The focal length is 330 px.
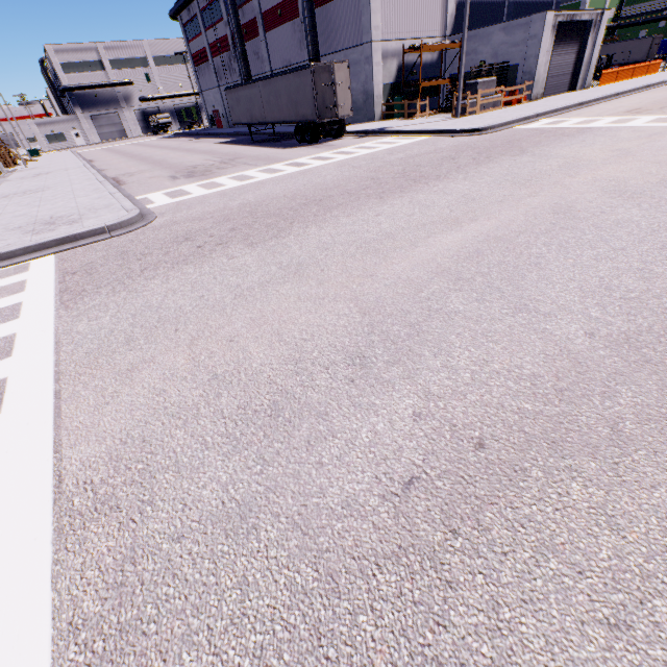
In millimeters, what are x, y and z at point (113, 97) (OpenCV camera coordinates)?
(-43126, -46185, 65250)

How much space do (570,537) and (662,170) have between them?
10372 mm

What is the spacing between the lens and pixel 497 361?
138 inches

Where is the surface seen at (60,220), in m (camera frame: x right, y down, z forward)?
(-8.59, -3.57, 10.52)

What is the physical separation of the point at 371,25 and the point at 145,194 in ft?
69.3

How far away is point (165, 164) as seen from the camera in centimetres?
2241

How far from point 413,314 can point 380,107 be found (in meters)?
28.4

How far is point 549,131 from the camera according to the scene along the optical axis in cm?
1466

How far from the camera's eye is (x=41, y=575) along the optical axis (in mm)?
2322

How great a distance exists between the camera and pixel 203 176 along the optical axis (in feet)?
52.5

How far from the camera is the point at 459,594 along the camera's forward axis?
1.96m

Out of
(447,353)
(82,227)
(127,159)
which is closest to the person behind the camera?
(447,353)

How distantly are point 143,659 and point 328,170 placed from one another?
47.1ft

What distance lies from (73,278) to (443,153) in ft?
43.6

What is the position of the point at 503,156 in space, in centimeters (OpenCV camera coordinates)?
(593, -615, 1160)

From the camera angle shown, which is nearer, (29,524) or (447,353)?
(29,524)

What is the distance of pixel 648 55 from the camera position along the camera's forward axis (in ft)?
155

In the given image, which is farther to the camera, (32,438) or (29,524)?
(32,438)

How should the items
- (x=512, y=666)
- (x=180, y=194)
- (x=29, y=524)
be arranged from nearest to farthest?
(x=512, y=666) → (x=29, y=524) → (x=180, y=194)

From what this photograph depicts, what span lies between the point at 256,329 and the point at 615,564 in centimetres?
400

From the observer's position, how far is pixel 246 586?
212 cm

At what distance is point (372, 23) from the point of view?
23.3m

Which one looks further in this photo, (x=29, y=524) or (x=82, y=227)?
(x=82, y=227)
